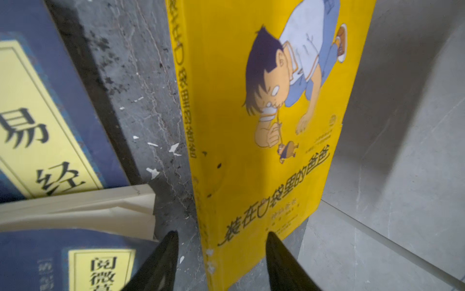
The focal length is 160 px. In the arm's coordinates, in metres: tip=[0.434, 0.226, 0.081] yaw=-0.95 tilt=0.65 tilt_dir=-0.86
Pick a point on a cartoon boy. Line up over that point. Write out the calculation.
Cartoon boy: at (291, 63)
Spot straight below the gripper: (173, 180)
Gap right in the image ≈ 0.057 m
Gap up in the image ≈ 0.087 m
Image right, in the arm's axes = (cos(yaw), sin(yaw)) = (cos(-0.95), sin(-0.95)) = (0.582, -0.813)
Image up, in the arm's axes = (-sin(yaw), cos(yaw)) = (0.813, 0.582)
Move = gap right · image right + gap up · image up = 0.057 · (0.582, -0.813) + 0.087 · (0.813, 0.582) = (0.104, 0.004) m
Target = tip + move = (0.434, 0.226) + (0.104, 0.004) = (0.538, 0.230) m
Distance to move = √(0.104² + 0.004²) = 0.104 m
Lined up before the move (within 0.02 m)? 0.104 ≥ 0.02, so no
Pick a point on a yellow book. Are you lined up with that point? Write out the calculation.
Yellow book: at (267, 58)
Spot straight below the gripper: (173, 180)
Gap right in the image ≈ 0.037 m
Gap up in the image ≈ 0.089 m
Image right, in the arm's axes = (cos(yaw), sin(yaw)) = (cos(-0.95), sin(-0.95)) = (0.582, -0.813)
Image up, in the arm's axes = (-sin(yaw), cos(yaw)) = (0.813, 0.582)
Move = gap right · image right + gap up · image up = 0.037 · (0.582, -0.813) + 0.089 · (0.813, 0.582) = (0.094, 0.022) m
Target = tip + move = (0.434, 0.226) + (0.094, 0.022) = (0.528, 0.248) m
Distance to move = √(0.094² + 0.022²) = 0.097 m
Lined up (within 0.02 m)? 0.097 ≥ 0.02, so no
